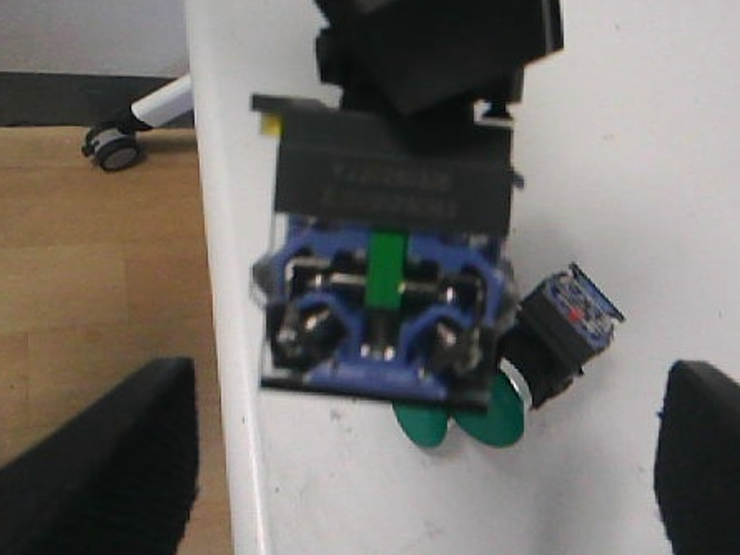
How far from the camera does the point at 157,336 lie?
1088 millimetres

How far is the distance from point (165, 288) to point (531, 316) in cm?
86.6

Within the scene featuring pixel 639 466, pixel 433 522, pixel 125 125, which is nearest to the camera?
pixel 433 522

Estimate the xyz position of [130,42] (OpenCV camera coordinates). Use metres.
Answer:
(-0.307, -0.304, 1.067)

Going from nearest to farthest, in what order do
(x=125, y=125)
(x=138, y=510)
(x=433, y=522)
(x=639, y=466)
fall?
(x=138, y=510) < (x=433, y=522) < (x=639, y=466) < (x=125, y=125)

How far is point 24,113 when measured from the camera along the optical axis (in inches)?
45.20

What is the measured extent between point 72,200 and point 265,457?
90.7 centimetres

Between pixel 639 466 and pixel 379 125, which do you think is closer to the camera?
pixel 379 125

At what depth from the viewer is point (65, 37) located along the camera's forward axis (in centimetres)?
103.6

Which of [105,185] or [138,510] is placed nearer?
[138,510]

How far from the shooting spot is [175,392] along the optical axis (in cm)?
10.7

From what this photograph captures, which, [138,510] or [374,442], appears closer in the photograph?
[138,510]

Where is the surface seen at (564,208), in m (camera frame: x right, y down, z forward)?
(0.102, -0.036, 0.424)

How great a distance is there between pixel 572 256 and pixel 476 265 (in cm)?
32.5

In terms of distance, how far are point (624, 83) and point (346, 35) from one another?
16.55 inches

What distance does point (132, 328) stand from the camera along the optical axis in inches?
42.74

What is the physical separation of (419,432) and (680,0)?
1.171 feet

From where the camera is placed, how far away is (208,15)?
0.42m

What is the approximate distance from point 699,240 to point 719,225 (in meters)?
0.02

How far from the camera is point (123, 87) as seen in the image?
1.13 meters

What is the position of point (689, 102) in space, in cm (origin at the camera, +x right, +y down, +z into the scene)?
(19.4, -10.6, 48.1)

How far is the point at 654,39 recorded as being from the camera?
0.50 m

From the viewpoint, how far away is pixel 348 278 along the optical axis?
101mm
